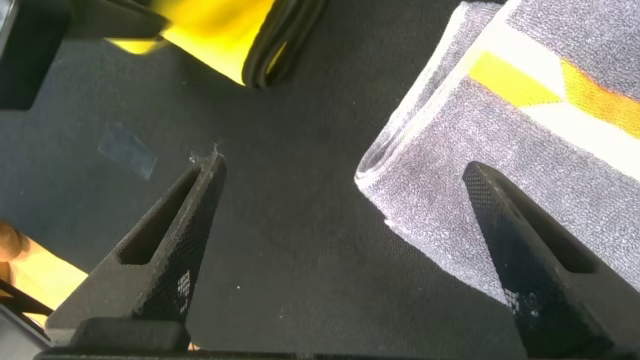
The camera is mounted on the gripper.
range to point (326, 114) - 24.1 cm
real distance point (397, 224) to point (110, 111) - 27.2 cm
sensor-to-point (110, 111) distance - 29.3 cm
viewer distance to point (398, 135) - 20.5 cm
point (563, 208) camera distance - 18.0 cm
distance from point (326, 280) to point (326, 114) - 13.2 cm
